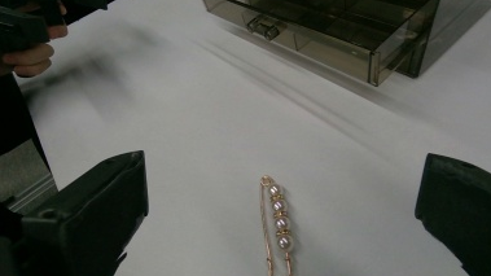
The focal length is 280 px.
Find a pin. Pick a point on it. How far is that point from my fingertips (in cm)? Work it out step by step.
Where the fingertips would meet: at (274, 155), depth: about 11.2 cm
Pin: at (268, 185), depth: about 21.1 cm
Ahead = object depth - fingertip depth = 21.1 - 11.2 = 9.9 cm
Right of the fingertips: about 0.4 cm
Down from the fingertips: about 2.9 cm
Total distance = sqrt(ahead^2 + right^2 + down^2) = sqrt(9.9^2 + 0.4^2 + 2.9^2) = 10.3 cm
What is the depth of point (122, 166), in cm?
7.5
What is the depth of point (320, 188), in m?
0.201
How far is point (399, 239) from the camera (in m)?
0.168
